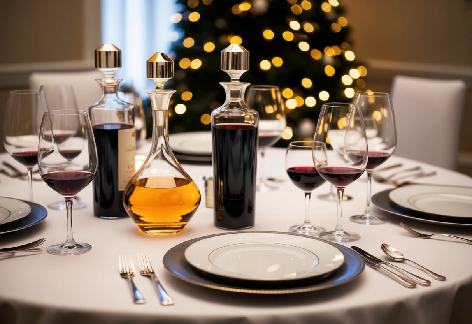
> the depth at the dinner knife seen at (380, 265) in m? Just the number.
1.29
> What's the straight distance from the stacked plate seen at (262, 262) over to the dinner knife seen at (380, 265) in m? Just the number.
0.19
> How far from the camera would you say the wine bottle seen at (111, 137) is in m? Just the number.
1.50
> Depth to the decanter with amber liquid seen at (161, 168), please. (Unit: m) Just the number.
1.45
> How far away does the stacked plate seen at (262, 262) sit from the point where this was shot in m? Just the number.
1.26
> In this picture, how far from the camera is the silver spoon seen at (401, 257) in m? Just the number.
1.33
